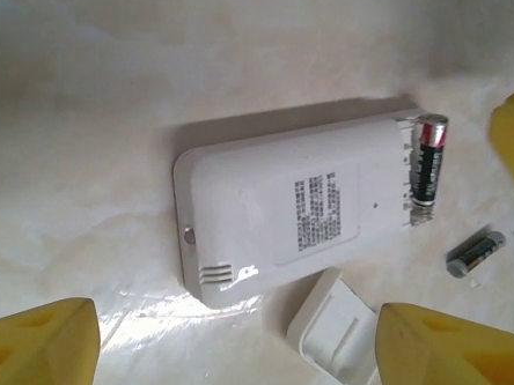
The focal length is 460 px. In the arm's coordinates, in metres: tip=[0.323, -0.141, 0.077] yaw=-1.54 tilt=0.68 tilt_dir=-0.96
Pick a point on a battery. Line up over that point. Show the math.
Battery: at (492, 241)
Where the gripper would land: (128, 248)
Error right in the picture ≈ 0.209 m
Error up in the picture ≈ -0.027 m
Picture right, in the arm's axes = (cos(yaw), sin(yaw)) = (cos(-1.54), sin(-1.54)) = (0.031, -1.000)
Picture up, in the arm's axes = (-sin(yaw), cos(yaw)) = (1.000, 0.031)
Move = error right × picture right + error up × picture up = 0.209 × (0.031, -1.000) + (-0.027) × (1.000, 0.031) = (-0.021, -0.210) m
New position = tip + move = (0.323, -0.141) + (-0.021, -0.210) = (0.302, -0.351) m
Length of the move = √((-0.021)² + (-0.210)²) = 0.211 m
Already lined up (within 0.02 m)? 0.211 ≥ 0.02, so no
